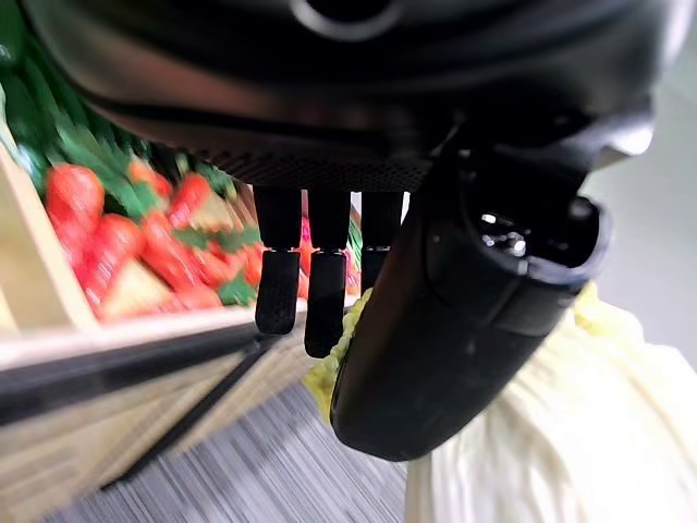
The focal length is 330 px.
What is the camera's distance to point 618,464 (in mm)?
77

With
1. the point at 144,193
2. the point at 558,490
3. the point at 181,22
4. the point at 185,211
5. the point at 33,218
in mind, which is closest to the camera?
the point at 181,22

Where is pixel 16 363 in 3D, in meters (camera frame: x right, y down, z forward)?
(-0.199, 0.051, 0.187)

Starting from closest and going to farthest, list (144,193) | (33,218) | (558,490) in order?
(558,490) < (33,218) < (144,193)

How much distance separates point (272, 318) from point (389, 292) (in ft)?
0.317

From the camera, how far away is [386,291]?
2.56 inches

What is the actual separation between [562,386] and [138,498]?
37.74 inches

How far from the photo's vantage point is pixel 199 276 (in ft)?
1.236

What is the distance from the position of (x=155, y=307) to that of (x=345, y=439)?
11.55 inches

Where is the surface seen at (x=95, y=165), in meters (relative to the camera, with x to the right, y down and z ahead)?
(-0.251, -0.102, 0.309)

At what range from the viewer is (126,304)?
0.968 ft

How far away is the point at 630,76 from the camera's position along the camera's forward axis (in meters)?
0.044

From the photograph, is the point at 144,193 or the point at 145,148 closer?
the point at 144,193

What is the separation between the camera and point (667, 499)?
0.073 metres

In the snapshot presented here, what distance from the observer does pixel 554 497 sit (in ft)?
0.239

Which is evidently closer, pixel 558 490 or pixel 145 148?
pixel 558 490

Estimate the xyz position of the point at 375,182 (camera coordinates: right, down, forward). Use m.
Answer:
(0.003, -0.024, 0.087)

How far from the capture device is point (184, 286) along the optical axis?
0.357m

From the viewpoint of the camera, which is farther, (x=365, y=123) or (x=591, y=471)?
(x=591, y=471)

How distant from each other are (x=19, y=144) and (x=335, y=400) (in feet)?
1.155

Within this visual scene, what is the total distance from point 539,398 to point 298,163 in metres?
0.085

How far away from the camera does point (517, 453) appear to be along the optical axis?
7.9 cm

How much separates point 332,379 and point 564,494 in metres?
0.067
